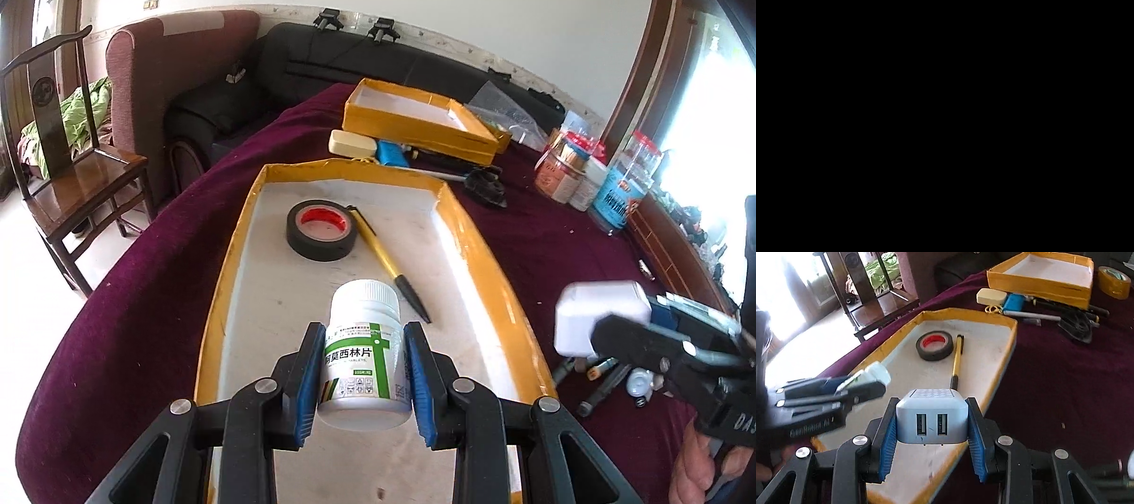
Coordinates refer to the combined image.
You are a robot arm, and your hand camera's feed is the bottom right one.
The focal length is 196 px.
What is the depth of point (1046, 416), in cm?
19.3
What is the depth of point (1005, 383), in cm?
24.3
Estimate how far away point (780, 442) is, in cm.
9.6
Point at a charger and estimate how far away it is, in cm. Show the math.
Pixel: (931, 419)
Endpoints: (896, 416), (968, 416)
Size in pixels = 968 - 896 = 72 px
True size ≈ 3.8 cm
Distance from the camera = focal length * true size / size in pixels = 196 * 3.8 / 72 = 10.3 cm
